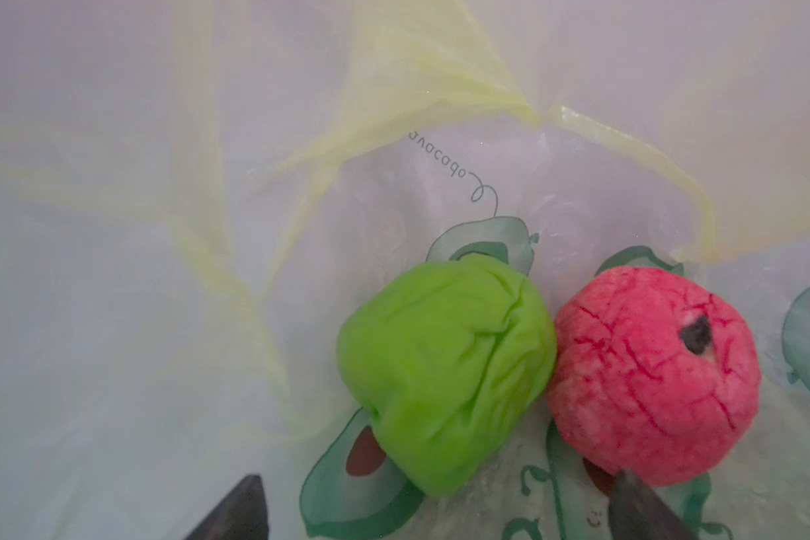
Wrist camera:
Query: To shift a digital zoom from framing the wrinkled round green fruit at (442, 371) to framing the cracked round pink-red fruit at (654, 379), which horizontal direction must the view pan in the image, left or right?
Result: right
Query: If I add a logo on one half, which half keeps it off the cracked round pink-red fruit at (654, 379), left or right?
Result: left
